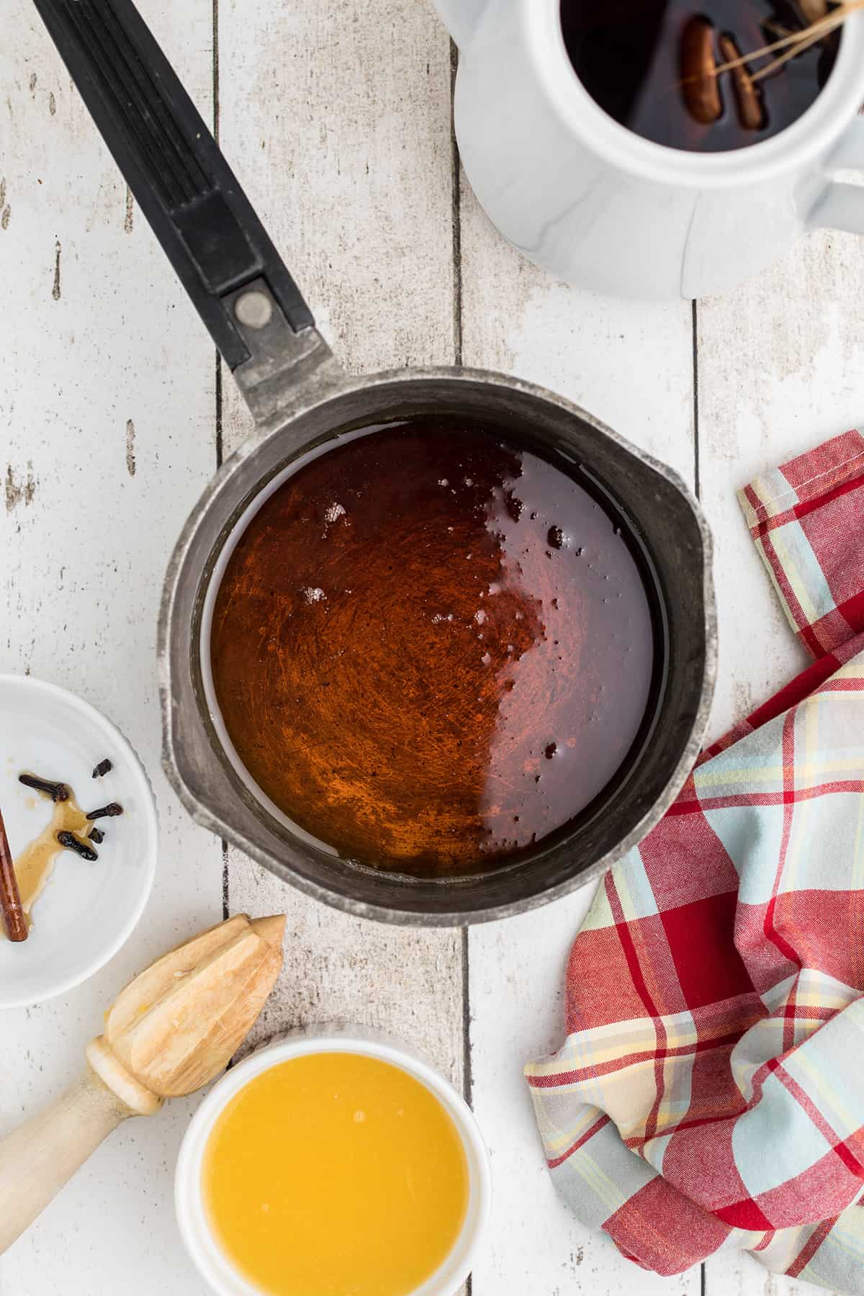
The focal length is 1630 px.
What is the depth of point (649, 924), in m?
0.569
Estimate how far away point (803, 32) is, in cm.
44.5
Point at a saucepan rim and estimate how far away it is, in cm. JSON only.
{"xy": [170, 622], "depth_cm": 44.5}
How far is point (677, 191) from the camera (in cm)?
45.2
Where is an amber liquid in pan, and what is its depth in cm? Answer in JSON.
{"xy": [433, 648], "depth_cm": 50.1}
